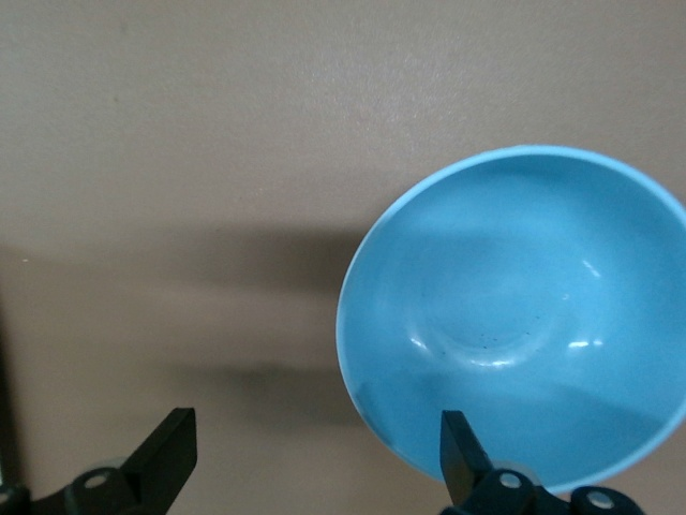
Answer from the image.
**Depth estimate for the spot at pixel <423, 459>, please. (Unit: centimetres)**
16.9 cm.

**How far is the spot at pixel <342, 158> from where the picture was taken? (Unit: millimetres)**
193 mm.

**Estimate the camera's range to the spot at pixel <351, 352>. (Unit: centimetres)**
16.4 cm.

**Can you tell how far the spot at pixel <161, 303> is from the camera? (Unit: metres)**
0.216 m.

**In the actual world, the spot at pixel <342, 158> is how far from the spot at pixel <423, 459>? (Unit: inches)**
5.3 in.

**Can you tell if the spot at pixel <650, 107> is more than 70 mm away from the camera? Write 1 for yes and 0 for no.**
1

